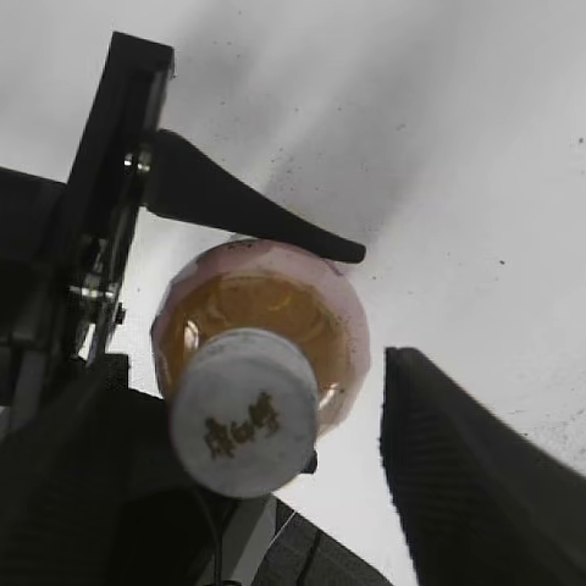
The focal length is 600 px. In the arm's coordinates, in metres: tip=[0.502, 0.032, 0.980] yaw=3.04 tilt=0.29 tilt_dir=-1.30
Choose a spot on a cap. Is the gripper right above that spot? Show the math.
Cap: at (243, 424)
Spot straight below the gripper: (258, 395)
Offset right in the image ≈ -0.002 m
Offset up in the image ≈ -0.001 m
Image right, in the arm's axes = (cos(yaw), sin(yaw)) = (cos(3.04), sin(3.04)) = (-0.995, 0.101)
Image up, in the arm's axes = (-sin(yaw), cos(yaw)) = (-0.101, -0.995)
Move = offset right × image right + offset up × image up = -0.002 × (-0.995, 0.101) + (-0.001) × (-0.101, -0.995) = (0.002, 0.001) m
Target = tip + move = (0.502, 0.032) + (0.002, 0.001) = (0.504, 0.033) m
Distance to move = √(0.002² + 0.001²) = 0.002 m
Lined up (within 0.02 m)? 0.002 < 0.02, so yes
